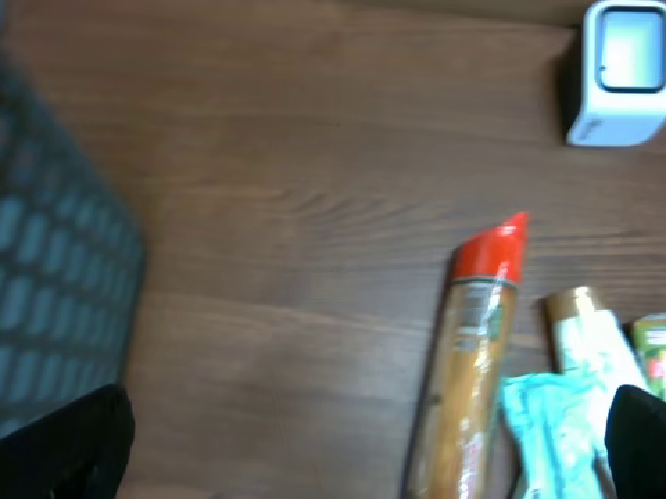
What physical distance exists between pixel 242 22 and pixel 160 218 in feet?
0.842

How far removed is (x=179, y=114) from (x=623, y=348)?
1.613ft

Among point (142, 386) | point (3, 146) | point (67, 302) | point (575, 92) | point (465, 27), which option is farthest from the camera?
point (465, 27)

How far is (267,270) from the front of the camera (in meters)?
0.442

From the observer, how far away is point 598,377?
1.173 ft

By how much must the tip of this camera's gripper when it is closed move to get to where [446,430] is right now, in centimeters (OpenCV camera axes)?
(8.4, 10.8, 25.3)

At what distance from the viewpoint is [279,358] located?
41.6 centimetres

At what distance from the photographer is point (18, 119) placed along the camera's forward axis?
0.239m

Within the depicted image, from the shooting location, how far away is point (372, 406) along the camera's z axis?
399 mm

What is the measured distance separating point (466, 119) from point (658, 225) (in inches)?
9.02

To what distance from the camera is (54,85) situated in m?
0.517

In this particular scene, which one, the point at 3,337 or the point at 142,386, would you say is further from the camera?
the point at 142,386

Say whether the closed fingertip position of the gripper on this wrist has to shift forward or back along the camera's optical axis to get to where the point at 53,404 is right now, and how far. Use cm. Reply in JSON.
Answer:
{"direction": "forward", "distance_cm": 18.9}

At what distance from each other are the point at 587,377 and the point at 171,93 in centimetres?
50.3

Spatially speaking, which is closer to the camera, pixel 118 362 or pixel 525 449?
pixel 525 449

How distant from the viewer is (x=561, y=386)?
1.191 ft

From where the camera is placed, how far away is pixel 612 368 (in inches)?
14.06

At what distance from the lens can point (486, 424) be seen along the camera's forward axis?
0.342 metres

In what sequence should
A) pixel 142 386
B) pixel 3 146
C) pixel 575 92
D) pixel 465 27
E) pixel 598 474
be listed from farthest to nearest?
pixel 465 27 → pixel 575 92 → pixel 142 386 → pixel 598 474 → pixel 3 146

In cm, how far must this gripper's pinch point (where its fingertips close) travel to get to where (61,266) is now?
25.5

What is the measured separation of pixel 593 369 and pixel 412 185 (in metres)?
0.239

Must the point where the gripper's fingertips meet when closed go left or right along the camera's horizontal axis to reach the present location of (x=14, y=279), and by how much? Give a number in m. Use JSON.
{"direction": "left", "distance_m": 0.169}

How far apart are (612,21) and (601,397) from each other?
1.156 feet

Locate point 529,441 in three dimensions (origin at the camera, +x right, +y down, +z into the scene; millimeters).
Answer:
(161, 158, 357)

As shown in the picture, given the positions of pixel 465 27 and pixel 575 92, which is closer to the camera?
pixel 575 92

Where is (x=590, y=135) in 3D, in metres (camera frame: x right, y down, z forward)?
(0.269, -0.120, 0.452)

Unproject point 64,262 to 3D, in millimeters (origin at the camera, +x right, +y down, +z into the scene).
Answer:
(-165, 8, 287)
